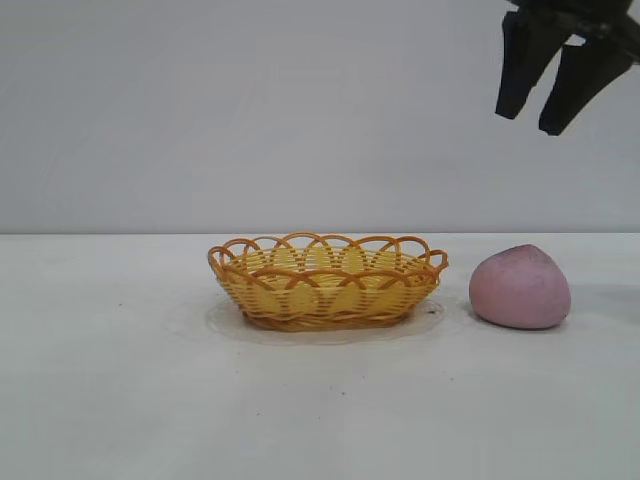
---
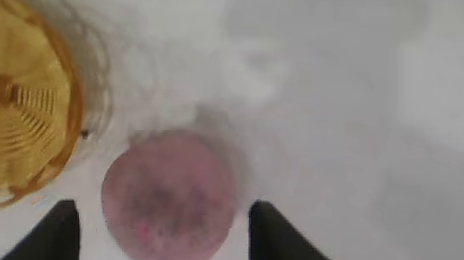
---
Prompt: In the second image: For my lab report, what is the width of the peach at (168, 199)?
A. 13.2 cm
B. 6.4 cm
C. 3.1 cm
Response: B. 6.4 cm

